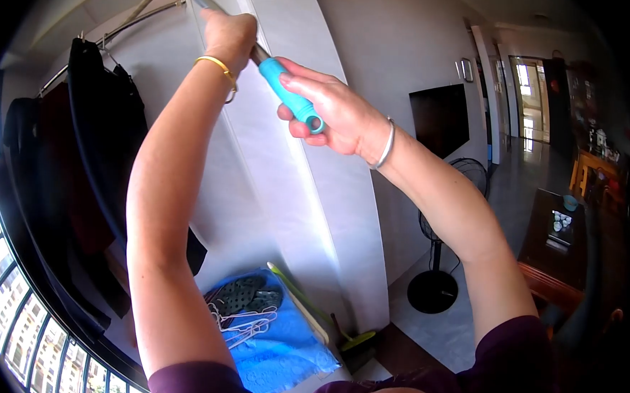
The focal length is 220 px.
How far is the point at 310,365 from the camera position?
52.5 centimetres

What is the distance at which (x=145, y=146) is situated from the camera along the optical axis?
0.16 m

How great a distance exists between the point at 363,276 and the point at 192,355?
0.98m

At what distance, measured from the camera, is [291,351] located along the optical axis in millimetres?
556

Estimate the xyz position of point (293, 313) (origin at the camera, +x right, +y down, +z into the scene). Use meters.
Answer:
(-0.072, 0.408, 0.688)

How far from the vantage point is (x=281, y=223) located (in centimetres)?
85.8

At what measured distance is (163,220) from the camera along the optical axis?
0.15 m

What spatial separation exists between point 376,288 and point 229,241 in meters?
0.79

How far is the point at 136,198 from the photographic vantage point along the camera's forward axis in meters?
0.15

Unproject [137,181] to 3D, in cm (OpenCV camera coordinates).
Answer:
(-15.7, -1.5, 15.0)

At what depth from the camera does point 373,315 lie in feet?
3.71

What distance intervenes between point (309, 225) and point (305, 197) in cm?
12.6

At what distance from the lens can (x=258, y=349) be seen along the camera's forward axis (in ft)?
1.89

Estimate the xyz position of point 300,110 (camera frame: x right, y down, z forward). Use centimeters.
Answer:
(-1.5, -9.4, 22.8)

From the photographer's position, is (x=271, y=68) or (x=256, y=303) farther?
(x=256, y=303)

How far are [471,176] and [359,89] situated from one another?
0.72 m

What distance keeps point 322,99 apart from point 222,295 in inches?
33.27

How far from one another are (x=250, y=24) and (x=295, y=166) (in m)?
0.62

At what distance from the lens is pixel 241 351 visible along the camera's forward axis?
22.43 inches
